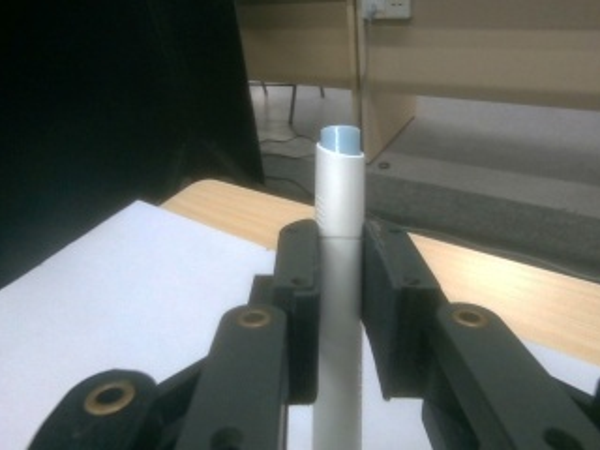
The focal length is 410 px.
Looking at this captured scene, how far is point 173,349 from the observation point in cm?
30.2

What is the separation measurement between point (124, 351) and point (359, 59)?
4.845 ft

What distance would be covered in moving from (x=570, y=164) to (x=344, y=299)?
6.316 feet

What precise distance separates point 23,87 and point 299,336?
96.6 centimetres

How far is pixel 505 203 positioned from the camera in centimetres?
149.2

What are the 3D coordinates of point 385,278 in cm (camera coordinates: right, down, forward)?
(1.6, 1.0, 7.6)

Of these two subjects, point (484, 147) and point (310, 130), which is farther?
point (310, 130)

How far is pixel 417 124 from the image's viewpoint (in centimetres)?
208.3

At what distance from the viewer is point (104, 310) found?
1.121ft

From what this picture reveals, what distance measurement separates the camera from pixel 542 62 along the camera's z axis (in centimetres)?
128.9

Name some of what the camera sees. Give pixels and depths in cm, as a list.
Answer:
- white marker (340, 282): 8.9 cm

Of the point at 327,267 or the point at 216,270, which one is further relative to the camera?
the point at 216,270

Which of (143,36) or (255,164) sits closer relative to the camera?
(143,36)

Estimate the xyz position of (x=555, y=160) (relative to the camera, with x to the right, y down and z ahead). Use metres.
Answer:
(1.065, -0.269, 1.676)

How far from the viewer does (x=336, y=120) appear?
2227 mm

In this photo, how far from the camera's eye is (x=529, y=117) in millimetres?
2020

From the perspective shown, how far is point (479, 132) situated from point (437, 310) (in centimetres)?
210.9

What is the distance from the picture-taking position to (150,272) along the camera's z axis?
37.4cm
